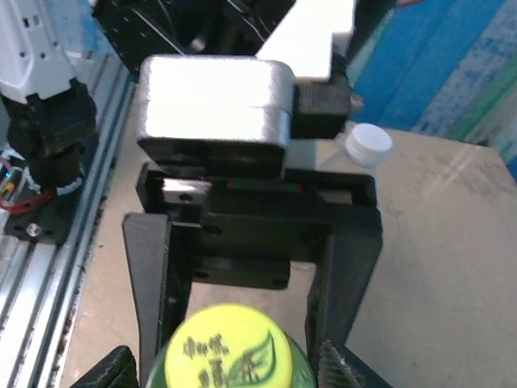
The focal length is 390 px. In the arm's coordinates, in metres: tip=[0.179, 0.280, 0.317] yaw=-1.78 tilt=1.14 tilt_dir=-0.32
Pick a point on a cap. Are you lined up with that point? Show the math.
Cap: pixel (228, 378)
Going straight down, the gripper lands at: (229, 364)
Gap right in the picture ≈ -0.003 m
Gap up in the picture ≈ -0.007 m
Picture right, in the arm's axes = (cos(yaw), sin(yaw)) = (cos(-1.78), sin(-1.78)) = (-0.208, -0.978)
Picture up, in the arm's axes = (-sin(yaw), cos(yaw)) = (0.978, -0.208)
Move = gap right × picture right + gap up × picture up = -0.003 × (-0.208, -0.978) + (-0.007) × (0.978, -0.208) = (-0.006, 0.004) m
Goal = tip + move = (0.179, 0.280) + (-0.006, 0.004) = (0.173, 0.284) m
Length of the move = √((-0.006)² + 0.004²) = 0.007 m
Lined up (within 0.02 m)? 0.007 < 0.02, so yes
